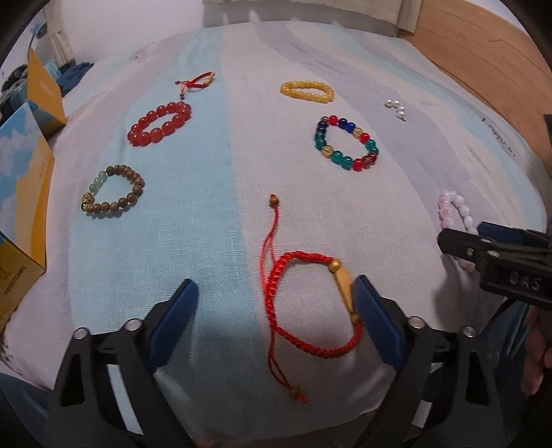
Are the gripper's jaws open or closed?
Open

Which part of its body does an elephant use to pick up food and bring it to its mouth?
An elephant uses its trunk to pick up food.

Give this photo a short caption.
Bracelets laid out on a striped cloth

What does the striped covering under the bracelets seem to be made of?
Fabric

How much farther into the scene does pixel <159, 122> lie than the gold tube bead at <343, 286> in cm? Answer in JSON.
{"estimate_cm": 8.1}

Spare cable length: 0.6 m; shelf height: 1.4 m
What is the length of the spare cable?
0.6 m

